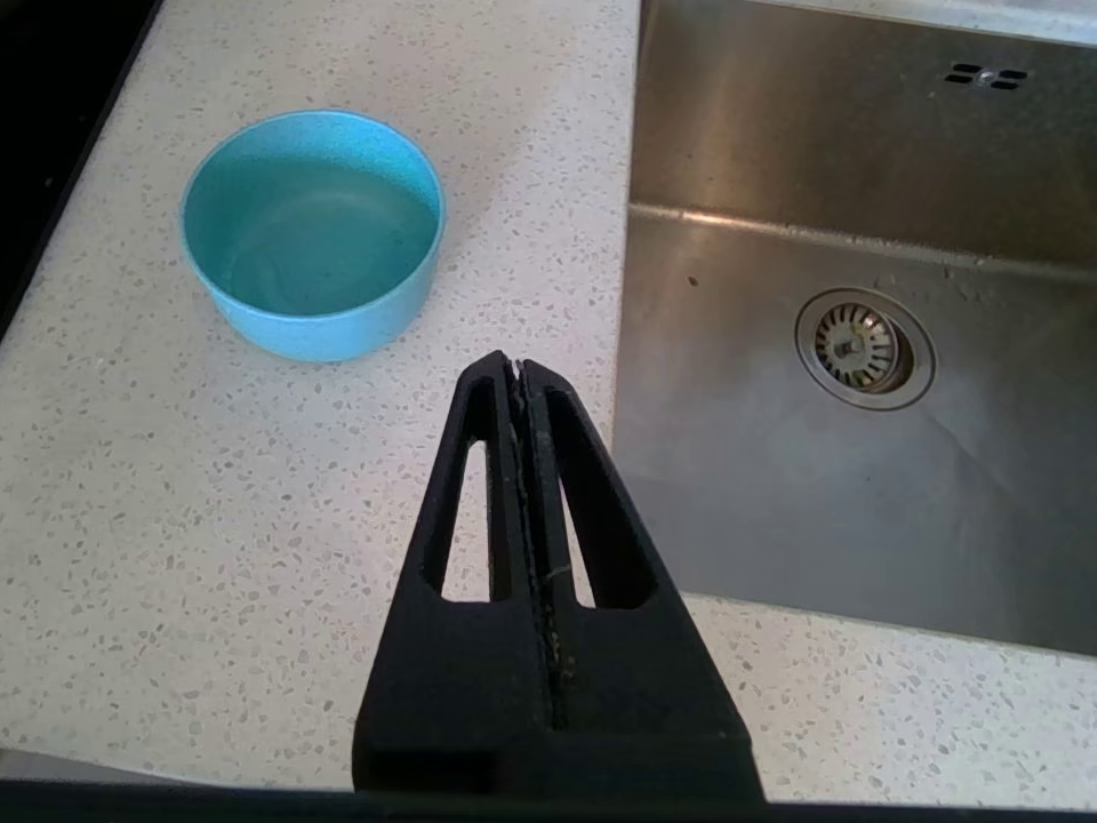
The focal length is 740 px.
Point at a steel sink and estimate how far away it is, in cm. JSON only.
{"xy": [865, 344], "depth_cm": 53.6}
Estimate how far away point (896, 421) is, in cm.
50.7
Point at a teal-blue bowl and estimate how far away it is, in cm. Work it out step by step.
Pixel: (311, 233)
Opposite edges: (283, 356), (335, 109)
Apparent size = sqrt((335 - 283)**2 + (356 - 109)**2) = 252 px
True size ~ 12.1 cm
Depth = focal length * true size / apparent size = 740 * 12.1 / 252 = 35.5 cm
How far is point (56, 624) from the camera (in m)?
0.31
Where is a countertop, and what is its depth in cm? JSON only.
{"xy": [55, 549], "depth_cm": 32.3}
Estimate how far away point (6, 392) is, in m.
0.35
